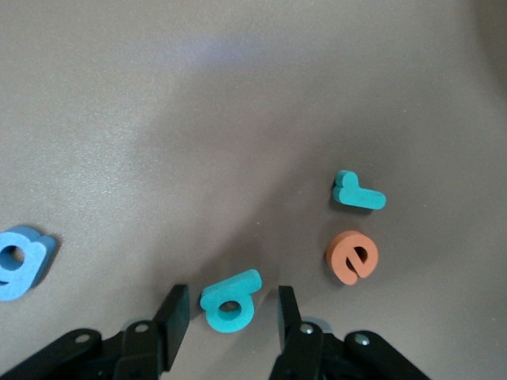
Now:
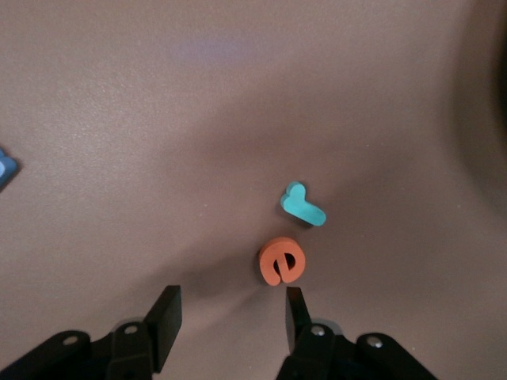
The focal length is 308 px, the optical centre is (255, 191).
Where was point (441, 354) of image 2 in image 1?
out of view
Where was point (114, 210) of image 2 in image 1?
[167, 257]
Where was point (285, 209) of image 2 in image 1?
[341, 201]
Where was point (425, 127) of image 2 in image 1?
[458, 73]
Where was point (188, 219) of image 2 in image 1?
[244, 243]
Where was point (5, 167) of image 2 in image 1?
[45, 247]
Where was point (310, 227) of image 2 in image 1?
[372, 212]
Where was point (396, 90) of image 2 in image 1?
[417, 45]
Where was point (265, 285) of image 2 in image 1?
[342, 286]
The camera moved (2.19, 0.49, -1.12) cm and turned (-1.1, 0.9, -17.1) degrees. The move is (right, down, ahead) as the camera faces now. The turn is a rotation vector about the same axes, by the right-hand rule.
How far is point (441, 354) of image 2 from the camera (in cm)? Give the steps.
Match in image 1: out of view, so can't triangulate
Depth ~ 19.9 cm
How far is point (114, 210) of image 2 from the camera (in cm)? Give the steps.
Match in image 1: (167, 257)
Lens distortion: small
Without the rotation = (167, 257) rotated by (1.1, -0.9, 17.1) degrees = (147, 222)
Shift in x = 147 - 114 = 33 px
Pixels from centre = 147 - 255 = -108 px
Depth = (focal length * move right - pixels from centre * move ahead) / shift = (308 * 2.19 - (-108) * (-1.12)) / 33 = (674.52 - 120.96) / 33 = 553.56 / 33 = 16.8 cm
